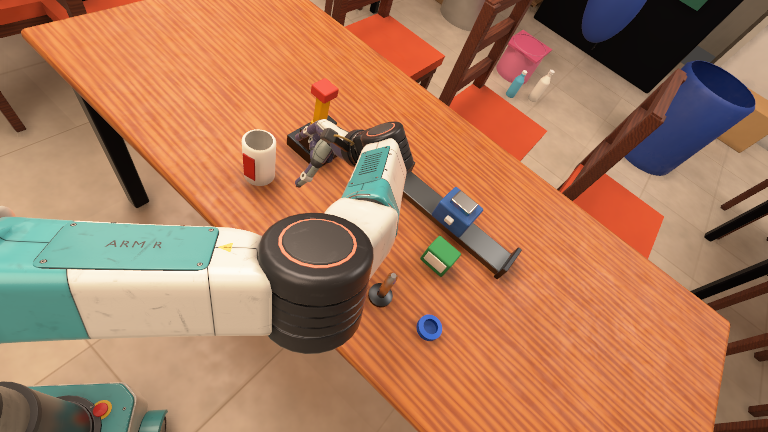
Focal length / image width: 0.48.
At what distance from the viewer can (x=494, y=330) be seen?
0.84m

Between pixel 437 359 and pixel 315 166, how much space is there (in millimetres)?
452

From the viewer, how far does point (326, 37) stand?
125.5 centimetres

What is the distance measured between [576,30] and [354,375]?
3.40 m

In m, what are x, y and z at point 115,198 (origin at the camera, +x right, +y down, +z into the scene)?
(-1.095, -0.071, 1.557)

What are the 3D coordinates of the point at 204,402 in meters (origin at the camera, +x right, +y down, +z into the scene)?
(-0.593, 0.616, 1.262)

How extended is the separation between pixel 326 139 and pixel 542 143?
7.427ft

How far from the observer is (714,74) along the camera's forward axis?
96.46 inches

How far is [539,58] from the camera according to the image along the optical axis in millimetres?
2618

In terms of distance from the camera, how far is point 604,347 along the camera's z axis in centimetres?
88.8

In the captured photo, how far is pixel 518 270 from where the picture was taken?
0.94m

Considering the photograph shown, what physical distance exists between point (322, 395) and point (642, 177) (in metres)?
2.49

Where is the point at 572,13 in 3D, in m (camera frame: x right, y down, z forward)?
(1.607, -1.727, 3.255)

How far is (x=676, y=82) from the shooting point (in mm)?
1233

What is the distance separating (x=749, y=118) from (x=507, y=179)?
123.50 inches

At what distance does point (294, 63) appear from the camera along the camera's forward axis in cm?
114.4

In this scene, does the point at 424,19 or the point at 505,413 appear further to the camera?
the point at 424,19

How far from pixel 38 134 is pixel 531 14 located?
3.72 meters

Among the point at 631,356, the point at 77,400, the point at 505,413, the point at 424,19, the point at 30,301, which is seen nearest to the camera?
the point at 30,301

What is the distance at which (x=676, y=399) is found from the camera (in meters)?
0.86

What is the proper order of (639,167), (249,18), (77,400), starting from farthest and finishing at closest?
(639,167) → (249,18) → (77,400)

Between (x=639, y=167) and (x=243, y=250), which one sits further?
(x=639, y=167)

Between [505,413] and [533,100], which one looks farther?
[533,100]
